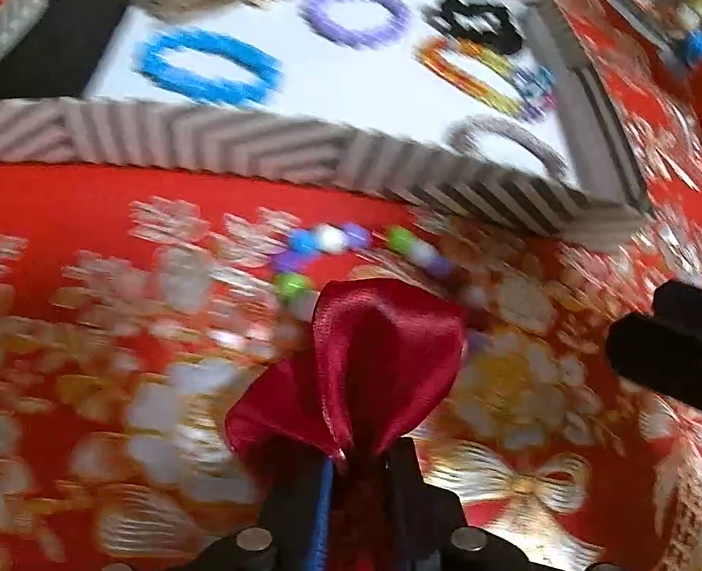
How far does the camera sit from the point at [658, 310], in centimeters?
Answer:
14.2 cm
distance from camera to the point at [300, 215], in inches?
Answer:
6.8 in
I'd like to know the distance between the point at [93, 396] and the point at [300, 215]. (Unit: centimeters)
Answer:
9.9 cm
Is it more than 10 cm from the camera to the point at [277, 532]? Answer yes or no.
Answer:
no
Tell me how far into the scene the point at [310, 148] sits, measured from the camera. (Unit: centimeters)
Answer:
15.5 cm
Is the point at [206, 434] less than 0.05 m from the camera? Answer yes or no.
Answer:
no
